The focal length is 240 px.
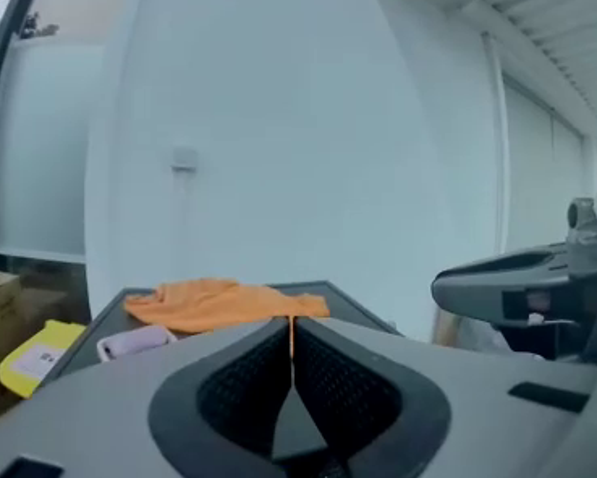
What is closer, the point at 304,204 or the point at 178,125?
the point at 178,125

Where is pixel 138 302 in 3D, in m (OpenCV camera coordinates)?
(-0.344, 0.148, 0.478)

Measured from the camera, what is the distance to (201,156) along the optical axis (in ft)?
2.764

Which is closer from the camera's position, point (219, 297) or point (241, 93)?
point (219, 297)

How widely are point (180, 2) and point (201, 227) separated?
969 mm

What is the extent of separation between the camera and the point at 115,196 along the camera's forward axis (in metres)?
0.775

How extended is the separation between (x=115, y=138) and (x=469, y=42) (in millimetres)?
2178

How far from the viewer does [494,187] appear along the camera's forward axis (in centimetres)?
139.3

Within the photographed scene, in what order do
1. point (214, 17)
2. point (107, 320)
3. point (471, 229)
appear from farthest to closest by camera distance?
point (471, 229), point (214, 17), point (107, 320)

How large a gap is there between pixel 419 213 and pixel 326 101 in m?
0.736

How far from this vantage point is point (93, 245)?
30.21 inches

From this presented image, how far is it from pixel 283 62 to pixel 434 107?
86.3 centimetres

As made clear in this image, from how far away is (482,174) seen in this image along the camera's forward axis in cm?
133.5

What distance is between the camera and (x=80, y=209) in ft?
3.230

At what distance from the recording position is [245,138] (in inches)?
34.54

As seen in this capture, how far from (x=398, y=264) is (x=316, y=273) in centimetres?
45.1

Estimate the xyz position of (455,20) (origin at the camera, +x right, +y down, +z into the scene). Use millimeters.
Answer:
(1106, -1430, 1099)

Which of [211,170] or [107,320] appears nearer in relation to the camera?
[107,320]

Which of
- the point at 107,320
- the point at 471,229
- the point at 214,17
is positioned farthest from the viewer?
the point at 471,229

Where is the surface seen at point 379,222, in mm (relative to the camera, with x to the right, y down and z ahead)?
(381, -70, 1128)

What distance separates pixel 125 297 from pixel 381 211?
3.412ft

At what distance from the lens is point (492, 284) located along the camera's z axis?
129 millimetres

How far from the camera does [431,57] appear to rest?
3.517ft
